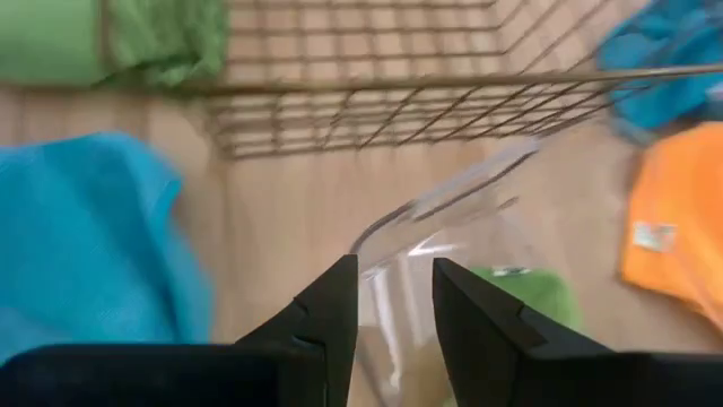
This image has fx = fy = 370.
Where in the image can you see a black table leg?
There isn't a black table leg in this view.
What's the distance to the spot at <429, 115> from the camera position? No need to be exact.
About 11 in from the camera.
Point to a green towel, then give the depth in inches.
<547, 294>, 7 in
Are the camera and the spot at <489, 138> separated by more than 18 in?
no
